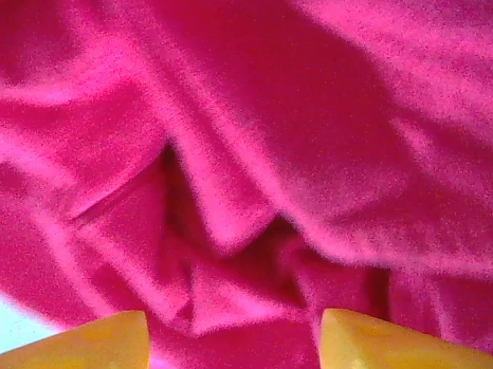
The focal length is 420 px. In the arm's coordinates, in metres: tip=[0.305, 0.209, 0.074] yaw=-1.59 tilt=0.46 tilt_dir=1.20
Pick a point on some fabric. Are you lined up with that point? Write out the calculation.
Fabric: at (94, 172)
Where the gripper would land: (307, 225)
Error right in the image ≈ -0.061 m
Error up in the image ≈ 0.023 m
Image right, in the arm's axes = (cos(yaw), sin(yaw)) = (cos(-1.59), sin(-1.59)) = (-0.019, -1.000)
Image up, in the arm's axes = (-sin(yaw), cos(yaw)) = (1.000, -0.019)
Move = error right × image right + error up × image up = -0.061 × (-0.019, -1.000) + 0.023 × (1.000, -0.019) = (0.024, 0.061) m
Target = tip + move = (0.305, 0.209) + (0.024, 0.061) = (0.329, 0.270) m
Length of the move = √(0.024² + 0.061²) = 0.066 m
Lined up (within 0.02 m)? 0.066 ≥ 0.02, so no
